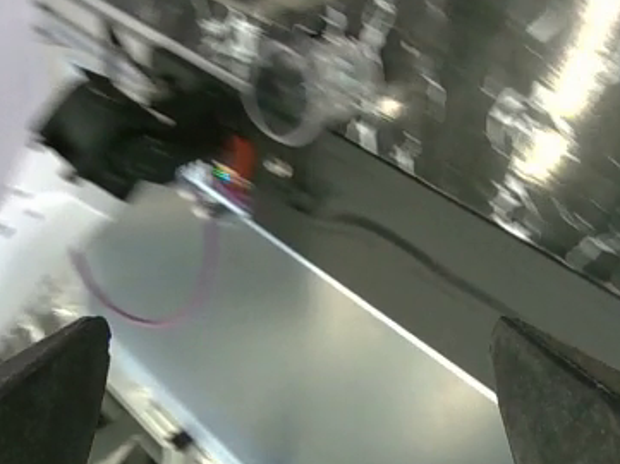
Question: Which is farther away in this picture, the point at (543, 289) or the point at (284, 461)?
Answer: point at (284, 461)

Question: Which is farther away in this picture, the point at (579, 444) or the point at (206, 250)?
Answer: point at (206, 250)

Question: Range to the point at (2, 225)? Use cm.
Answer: 47.7

